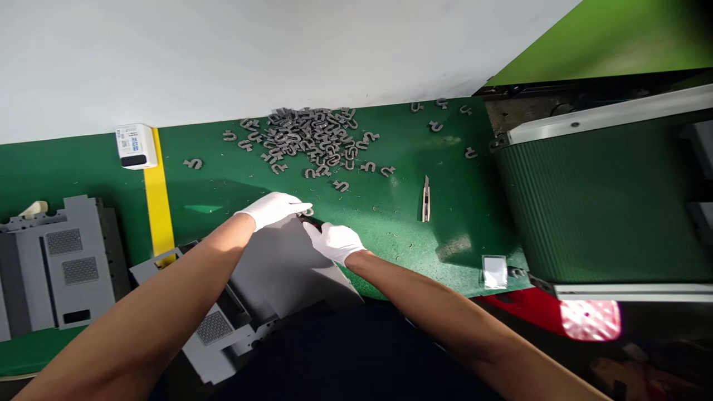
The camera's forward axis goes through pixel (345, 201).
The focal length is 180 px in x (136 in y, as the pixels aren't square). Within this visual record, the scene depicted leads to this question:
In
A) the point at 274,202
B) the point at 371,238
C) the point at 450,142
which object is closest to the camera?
the point at 274,202

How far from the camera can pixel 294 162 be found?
478 mm

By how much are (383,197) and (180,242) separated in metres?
0.551

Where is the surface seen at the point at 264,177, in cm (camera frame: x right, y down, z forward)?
(-21.5, -8.4, 46.9)

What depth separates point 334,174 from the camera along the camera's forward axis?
478 mm

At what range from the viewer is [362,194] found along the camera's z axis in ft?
1.576

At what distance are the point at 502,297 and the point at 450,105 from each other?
1.715m

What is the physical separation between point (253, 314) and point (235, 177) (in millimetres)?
441

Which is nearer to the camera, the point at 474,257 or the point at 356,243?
the point at 356,243

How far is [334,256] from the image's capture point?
350mm

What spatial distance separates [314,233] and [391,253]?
0.215 meters

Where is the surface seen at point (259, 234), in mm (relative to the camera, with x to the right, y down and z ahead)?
(-203, 103, 414)

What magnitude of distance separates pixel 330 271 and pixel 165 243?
43.4 centimetres

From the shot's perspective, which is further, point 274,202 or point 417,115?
point 417,115

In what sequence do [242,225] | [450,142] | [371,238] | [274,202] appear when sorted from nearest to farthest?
[242,225]
[274,202]
[371,238]
[450,142]

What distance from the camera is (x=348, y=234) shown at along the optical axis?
1.286 feet

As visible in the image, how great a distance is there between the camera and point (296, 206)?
0.391 metres

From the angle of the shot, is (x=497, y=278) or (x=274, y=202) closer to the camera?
(x=274, y=202)

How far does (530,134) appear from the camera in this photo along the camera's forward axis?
366mm

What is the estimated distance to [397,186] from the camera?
0.487m

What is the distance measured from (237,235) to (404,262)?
15.35 inches

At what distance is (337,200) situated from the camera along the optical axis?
46.9 cm

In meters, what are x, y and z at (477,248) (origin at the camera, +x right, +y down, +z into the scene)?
(0.367, 0.173, 0.492)
